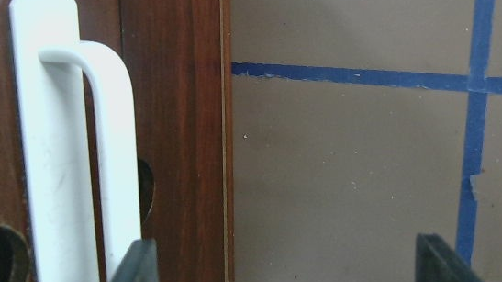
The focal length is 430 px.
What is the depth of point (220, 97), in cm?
29.8
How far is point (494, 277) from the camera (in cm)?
25.6
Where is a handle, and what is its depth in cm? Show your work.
Position in the image: (52, 57)
Opposite edges: (23, 148), (134, 137)
Size in the image = √((134 − 23)² + (148 − 137)²) = 112 px
Real size ≈ 4.1 cm
Distance = focal length × real size / size in the image = 430 × 4.1 / 112 = 15.7 cm
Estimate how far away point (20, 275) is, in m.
0.162
